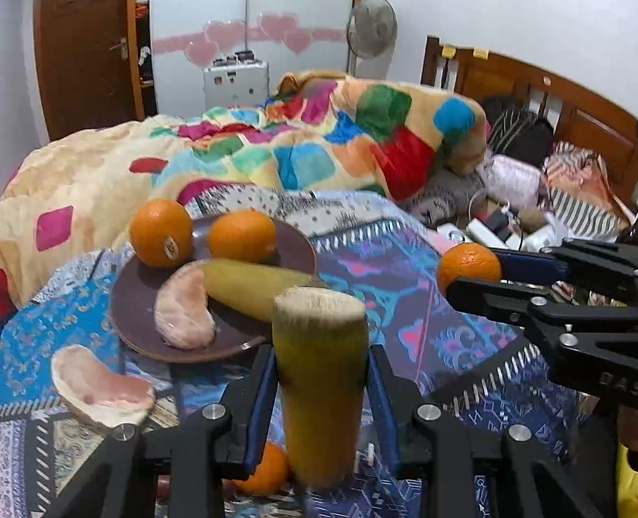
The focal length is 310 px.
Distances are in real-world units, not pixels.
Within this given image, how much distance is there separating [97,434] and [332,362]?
0.194 metres

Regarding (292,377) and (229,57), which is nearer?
(292,377)

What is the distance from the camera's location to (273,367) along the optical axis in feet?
0.347

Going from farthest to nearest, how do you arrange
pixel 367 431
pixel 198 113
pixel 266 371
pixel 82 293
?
1. pixel 198 113
2. pixel 82 293
3. pixel 367 431
4. pixel 266 371

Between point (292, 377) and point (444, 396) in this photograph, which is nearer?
point (292, 377)

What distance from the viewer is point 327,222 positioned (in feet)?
1.121

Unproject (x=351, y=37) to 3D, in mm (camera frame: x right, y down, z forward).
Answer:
(171, -1234, 1379)

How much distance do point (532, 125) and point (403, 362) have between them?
108.0cm

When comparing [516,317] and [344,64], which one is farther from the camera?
[344,64]

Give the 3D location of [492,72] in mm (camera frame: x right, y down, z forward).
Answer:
(783, -871, 1052)

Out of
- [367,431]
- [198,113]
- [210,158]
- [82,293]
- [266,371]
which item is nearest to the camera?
[266,371]

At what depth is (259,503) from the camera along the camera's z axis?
13.1 cm

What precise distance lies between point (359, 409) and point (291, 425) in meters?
0.030

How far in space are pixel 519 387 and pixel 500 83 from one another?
140.3 centimetres

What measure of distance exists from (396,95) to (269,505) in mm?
758

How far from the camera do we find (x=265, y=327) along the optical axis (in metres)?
0.212

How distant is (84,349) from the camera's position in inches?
7.78

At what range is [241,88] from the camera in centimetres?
145.6

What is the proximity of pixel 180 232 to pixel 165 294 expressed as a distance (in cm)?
6.9

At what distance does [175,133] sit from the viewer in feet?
2.505

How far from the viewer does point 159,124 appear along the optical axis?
773 millimetres

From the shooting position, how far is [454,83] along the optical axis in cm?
128.6

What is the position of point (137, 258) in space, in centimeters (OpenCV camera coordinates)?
(-18.8, -0.3, 28.0)
